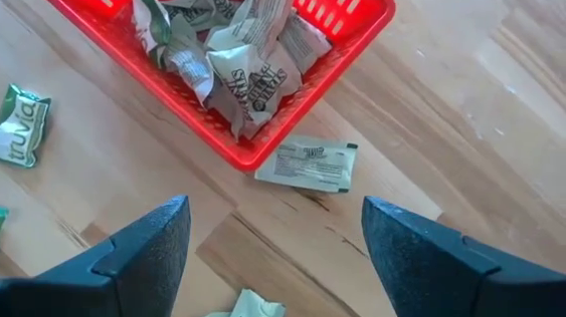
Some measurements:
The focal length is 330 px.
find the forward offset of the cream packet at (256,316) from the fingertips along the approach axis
6.3 cm

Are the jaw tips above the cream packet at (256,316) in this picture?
yes

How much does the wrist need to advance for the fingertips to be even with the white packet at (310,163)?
10.0 cm

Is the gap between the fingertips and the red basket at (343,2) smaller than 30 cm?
yes

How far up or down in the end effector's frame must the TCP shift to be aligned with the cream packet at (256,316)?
11.5 cm down

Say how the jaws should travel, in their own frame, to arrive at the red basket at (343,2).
4.1 cm to the right, then 7.0 cm up, then 10.1 cm forward

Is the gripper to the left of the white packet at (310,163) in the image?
yes

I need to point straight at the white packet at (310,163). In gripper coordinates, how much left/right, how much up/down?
2.9 cm to the right, then 2.4 cm down

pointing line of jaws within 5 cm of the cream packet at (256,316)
no

